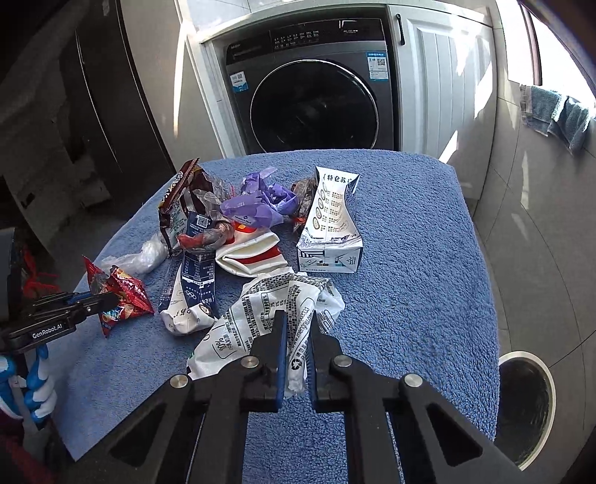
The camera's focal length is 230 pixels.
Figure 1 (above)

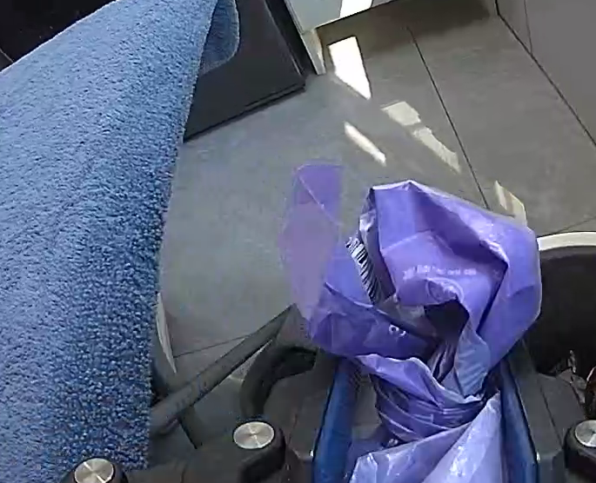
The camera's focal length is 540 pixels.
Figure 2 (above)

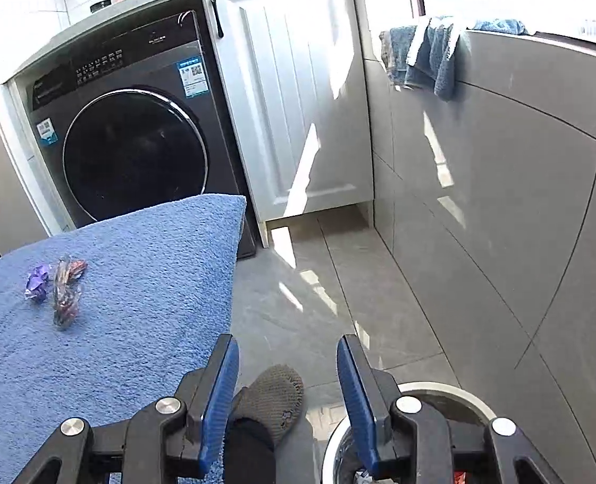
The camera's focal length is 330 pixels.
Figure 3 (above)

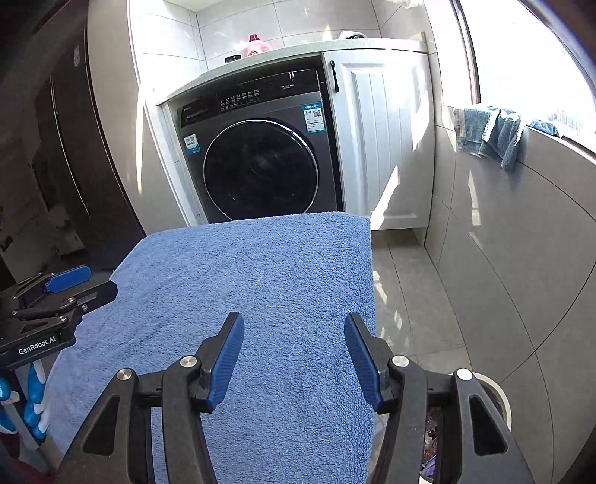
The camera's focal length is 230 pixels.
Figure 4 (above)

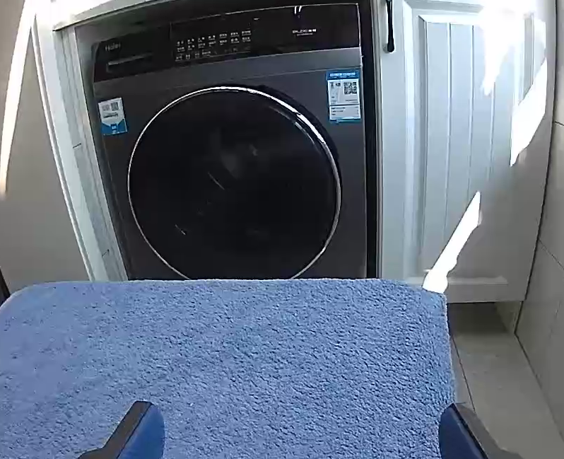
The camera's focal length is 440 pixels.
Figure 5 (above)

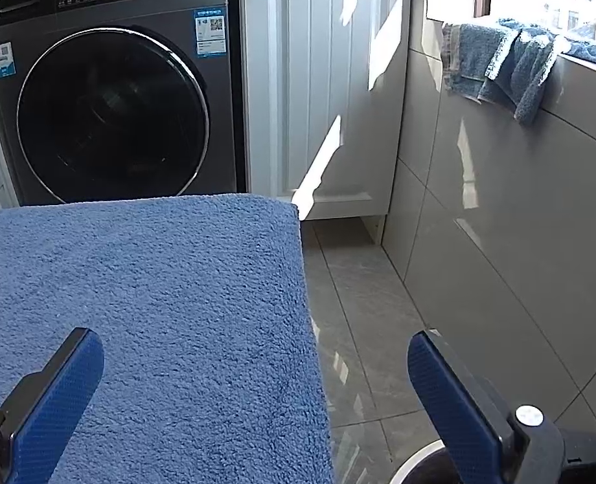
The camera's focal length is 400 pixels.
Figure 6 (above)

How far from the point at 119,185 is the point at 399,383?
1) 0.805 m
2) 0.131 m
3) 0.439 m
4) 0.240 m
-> 1
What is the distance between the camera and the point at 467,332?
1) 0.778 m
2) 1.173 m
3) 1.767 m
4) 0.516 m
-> 1
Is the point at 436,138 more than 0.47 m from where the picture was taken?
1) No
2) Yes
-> 2
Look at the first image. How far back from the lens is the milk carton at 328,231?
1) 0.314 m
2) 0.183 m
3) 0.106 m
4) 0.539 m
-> 2
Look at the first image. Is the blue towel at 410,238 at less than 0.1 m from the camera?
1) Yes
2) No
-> 2
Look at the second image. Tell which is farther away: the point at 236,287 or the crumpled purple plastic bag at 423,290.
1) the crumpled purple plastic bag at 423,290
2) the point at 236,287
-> 2
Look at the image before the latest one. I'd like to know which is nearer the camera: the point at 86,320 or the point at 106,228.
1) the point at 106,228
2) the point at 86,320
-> 2
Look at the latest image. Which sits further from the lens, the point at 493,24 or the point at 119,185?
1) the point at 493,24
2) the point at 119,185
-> 2
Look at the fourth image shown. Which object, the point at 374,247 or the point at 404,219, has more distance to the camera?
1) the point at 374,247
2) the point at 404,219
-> 1
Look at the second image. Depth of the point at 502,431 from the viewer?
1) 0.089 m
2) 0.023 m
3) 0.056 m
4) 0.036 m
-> 1
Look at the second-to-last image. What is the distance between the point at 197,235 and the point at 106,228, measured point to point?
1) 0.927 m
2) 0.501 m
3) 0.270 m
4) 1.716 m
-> 3
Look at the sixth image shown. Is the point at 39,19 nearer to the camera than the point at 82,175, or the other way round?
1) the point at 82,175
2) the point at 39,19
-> 2
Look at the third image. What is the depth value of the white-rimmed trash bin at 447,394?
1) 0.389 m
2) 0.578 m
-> 1
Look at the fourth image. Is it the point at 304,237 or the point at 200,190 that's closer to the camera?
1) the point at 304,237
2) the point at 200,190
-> 1
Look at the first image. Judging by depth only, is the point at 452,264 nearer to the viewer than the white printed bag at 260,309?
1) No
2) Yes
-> 1
